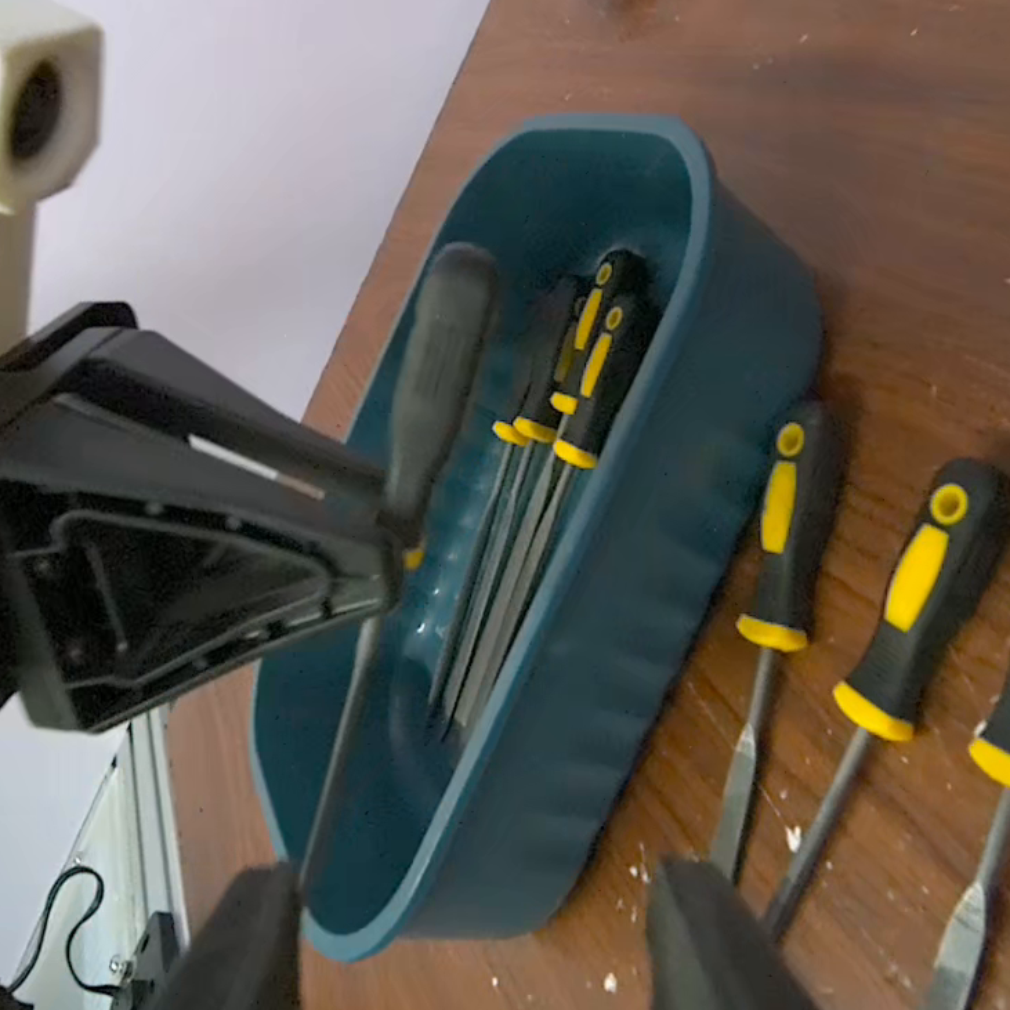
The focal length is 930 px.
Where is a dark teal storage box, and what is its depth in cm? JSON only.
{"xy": [643, 705], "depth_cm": 26.8}
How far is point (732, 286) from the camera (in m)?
0.244
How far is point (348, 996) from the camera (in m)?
0.363
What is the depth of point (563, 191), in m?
0.368
